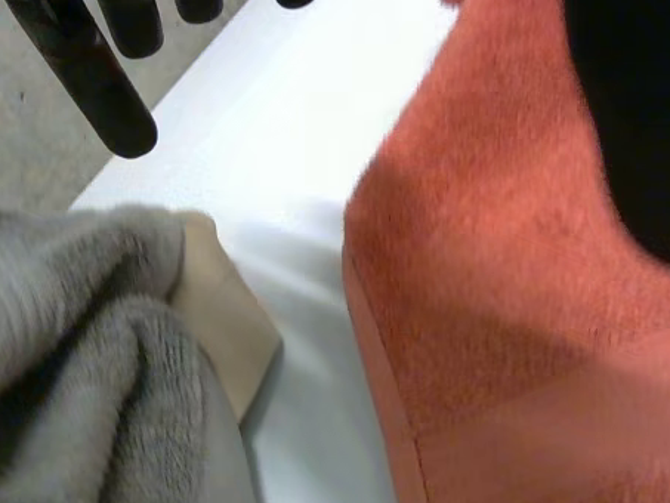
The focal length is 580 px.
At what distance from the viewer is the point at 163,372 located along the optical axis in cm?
19.5

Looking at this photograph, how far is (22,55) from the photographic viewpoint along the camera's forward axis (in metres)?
0.504

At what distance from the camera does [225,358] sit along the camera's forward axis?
219mm

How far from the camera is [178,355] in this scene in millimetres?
202

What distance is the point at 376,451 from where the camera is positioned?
0.634ft

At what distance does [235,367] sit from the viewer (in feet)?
0.717

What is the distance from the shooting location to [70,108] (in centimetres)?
54.0
